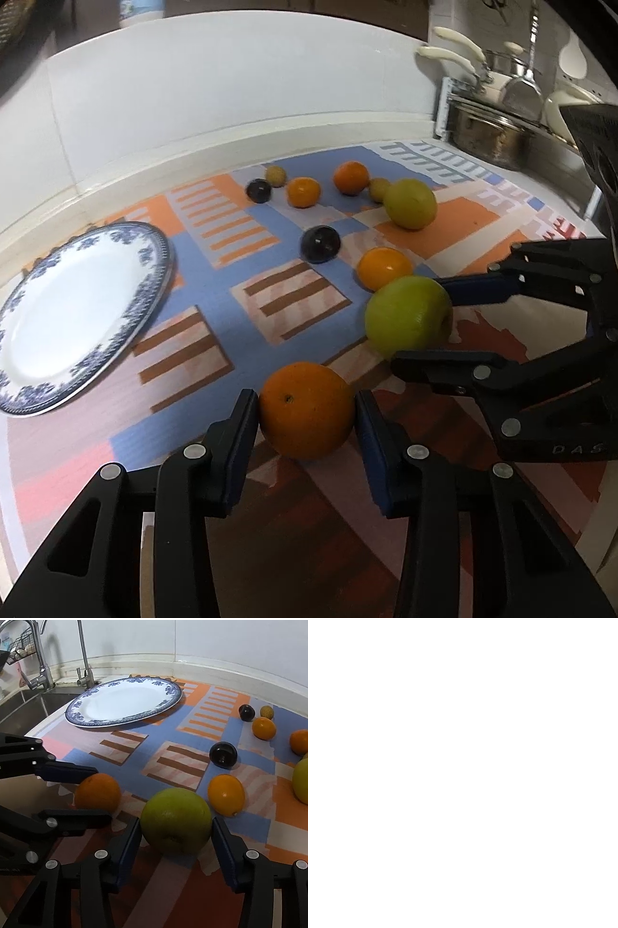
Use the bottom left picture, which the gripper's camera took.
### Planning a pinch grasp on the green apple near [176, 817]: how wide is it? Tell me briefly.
Around 4.7 cm across.

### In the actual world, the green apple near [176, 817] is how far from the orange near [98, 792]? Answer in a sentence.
My estimate is 6.8 cm.

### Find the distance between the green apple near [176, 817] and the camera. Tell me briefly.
10.0 cm from the camera.

